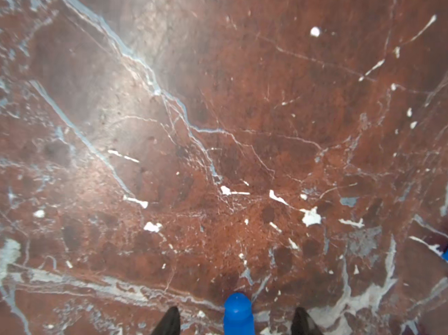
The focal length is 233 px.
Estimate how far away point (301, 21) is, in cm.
10.7
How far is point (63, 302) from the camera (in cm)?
12.4
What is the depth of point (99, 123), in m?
0.111
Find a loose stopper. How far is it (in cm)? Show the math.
Position in the image: (238, 325)
Edges: (223, 322), (253, 320)
Apparent span = √((253 − 223)² + (322 − 320)²) = 30 px
Actual span ≈ 1.6 cm
Distance from the camera = focal length × actual span ÷ apparent span = 233 × 1.6 ÷ 30 = 12.4 cm
